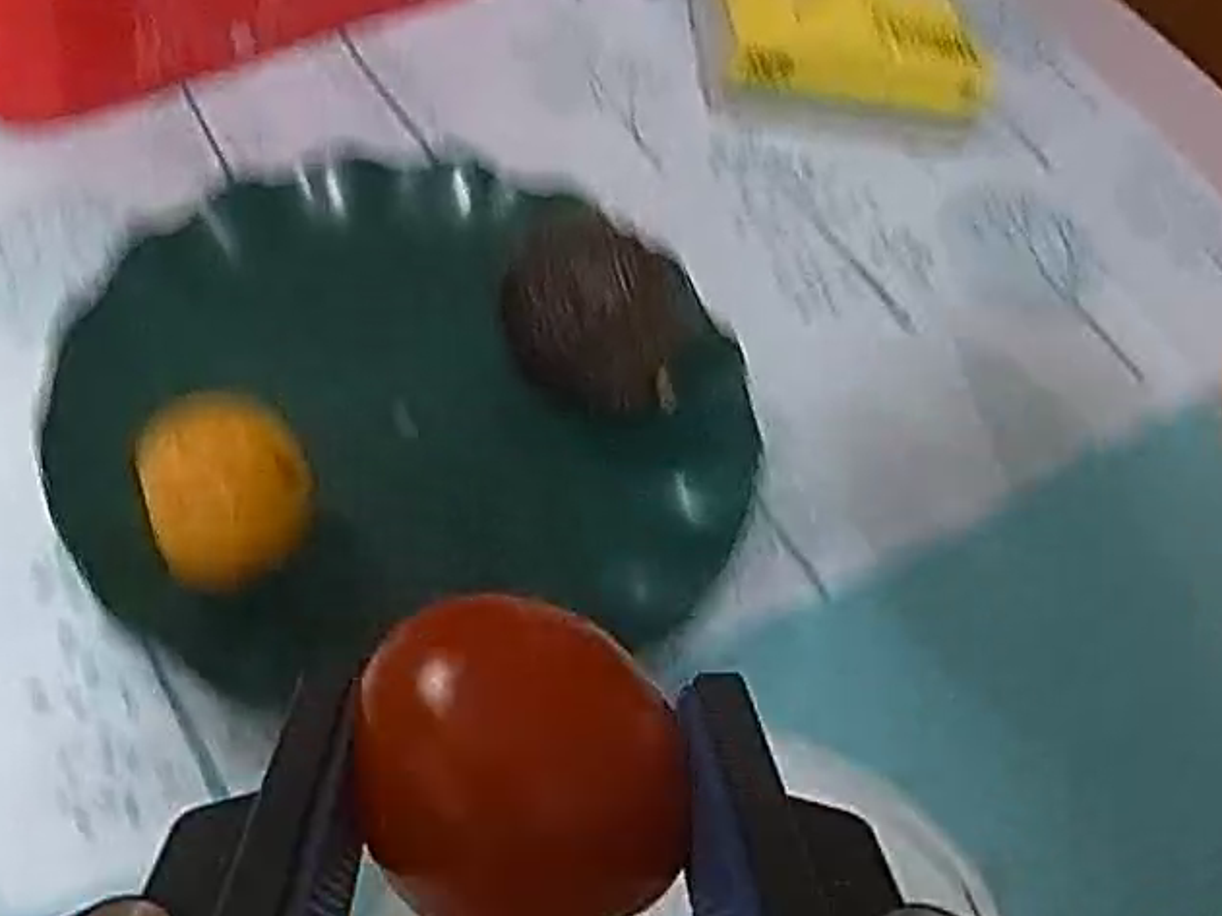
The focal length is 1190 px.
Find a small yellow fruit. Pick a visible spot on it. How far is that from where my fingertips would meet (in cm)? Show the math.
Where the fingertips would meet: at (500, 721), depth ≈ 13.1 cm
Small yellow fruit: at (223, 473), depth ≈ 33.9 cm
Forward = object depth - fingertip depth = 33.9 - 13.1 = 20.8 cm
Right of the fingertips ≈ -8.0 cm
Down from the fingertips ≈ -1.7 cm
Total distance = √(forward² + right² + down²) = √(20.8² + (-8.0)² + (-1.7)²) = 22.4 cm
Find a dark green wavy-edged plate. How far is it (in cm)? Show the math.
Pixel: (332, 291)
Edges: (40, 471), (743, 367)
Size in the image = √((743 - 40)² + (471 - 367)²) = 711 px
Physical size ≈ 24.3 cm
Distance from the camera = focal length × physical size / size in the image = 1190 × 24.3 / 711 = 40.7 cm
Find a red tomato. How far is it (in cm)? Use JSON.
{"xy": [525, 796], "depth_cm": 10.0}
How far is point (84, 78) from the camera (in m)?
0.478
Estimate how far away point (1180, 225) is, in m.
0.557
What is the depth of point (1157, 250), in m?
0.540
